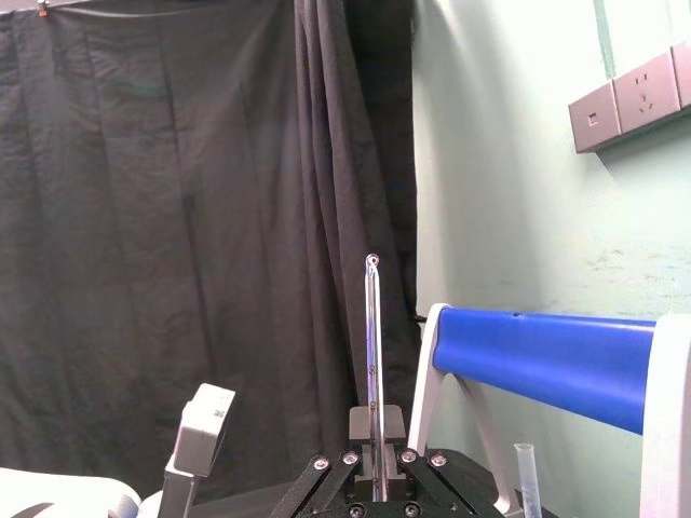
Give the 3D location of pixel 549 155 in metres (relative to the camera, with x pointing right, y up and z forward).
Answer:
(0.384, 0.213, 0.816)

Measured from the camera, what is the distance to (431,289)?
1.333m

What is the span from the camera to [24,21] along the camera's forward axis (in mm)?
1158

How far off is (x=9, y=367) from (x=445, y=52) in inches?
56.57

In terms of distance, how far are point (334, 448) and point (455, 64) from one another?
1001 millimetres

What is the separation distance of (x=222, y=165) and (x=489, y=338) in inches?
37.98

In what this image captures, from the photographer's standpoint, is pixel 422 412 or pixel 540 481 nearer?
pixel 422 412

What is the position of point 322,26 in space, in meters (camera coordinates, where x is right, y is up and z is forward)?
(-0.062, 0.543, 0.956)

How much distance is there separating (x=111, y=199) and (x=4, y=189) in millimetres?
289

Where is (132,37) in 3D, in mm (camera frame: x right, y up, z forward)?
(-600, 632, 1162)

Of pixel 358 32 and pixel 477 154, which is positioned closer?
pixel 477 154

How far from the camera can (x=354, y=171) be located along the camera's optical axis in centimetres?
91.9

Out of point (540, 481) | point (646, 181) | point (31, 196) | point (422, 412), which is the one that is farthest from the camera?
point (31, 196)

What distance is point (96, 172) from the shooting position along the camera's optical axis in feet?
3.779

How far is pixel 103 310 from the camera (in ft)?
3.767

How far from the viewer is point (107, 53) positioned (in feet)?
3.801

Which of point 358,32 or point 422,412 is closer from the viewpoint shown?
point 422,412

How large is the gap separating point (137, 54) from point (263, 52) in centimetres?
34.6

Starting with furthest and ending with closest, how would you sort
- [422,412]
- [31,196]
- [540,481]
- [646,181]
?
[31,196]
[540,481]
[646,181]
[422,412]

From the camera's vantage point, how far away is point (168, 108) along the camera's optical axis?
116.5cm

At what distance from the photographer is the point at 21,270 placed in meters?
1.140

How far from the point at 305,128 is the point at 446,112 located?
15.16 inches

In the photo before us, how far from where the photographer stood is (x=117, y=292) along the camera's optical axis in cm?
115.0
